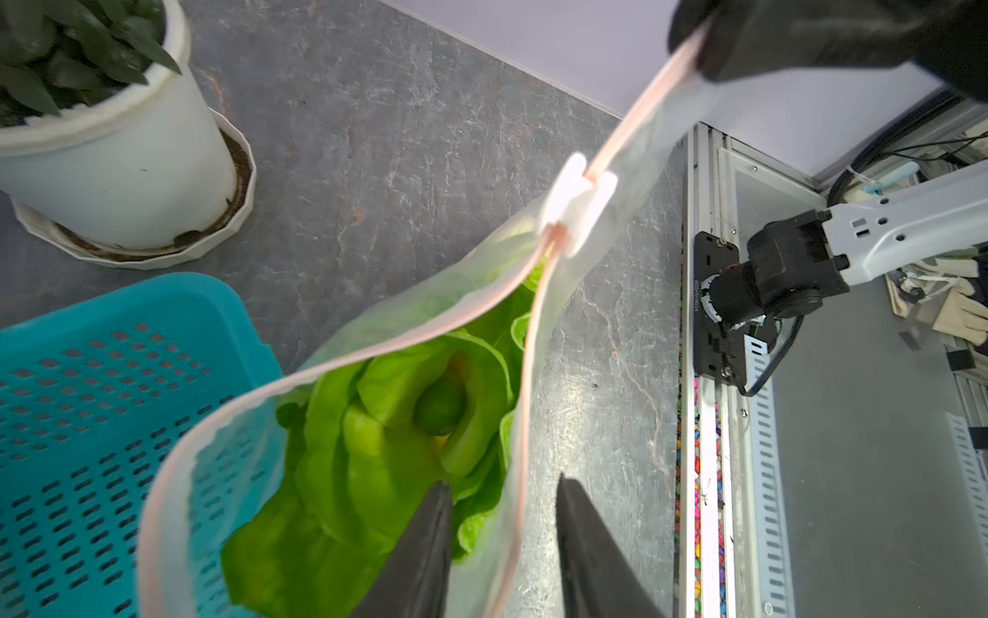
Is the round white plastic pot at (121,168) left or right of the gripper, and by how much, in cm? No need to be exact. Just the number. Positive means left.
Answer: +25
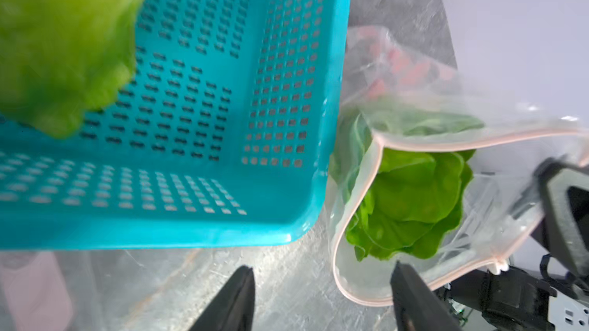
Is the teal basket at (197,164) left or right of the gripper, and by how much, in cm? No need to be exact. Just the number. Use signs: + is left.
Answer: +11
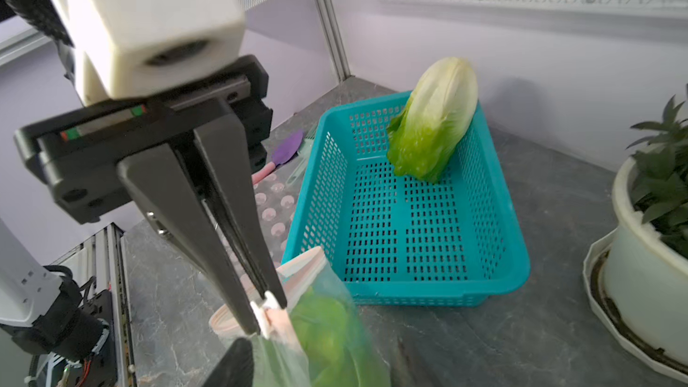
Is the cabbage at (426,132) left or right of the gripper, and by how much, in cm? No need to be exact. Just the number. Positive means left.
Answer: -16
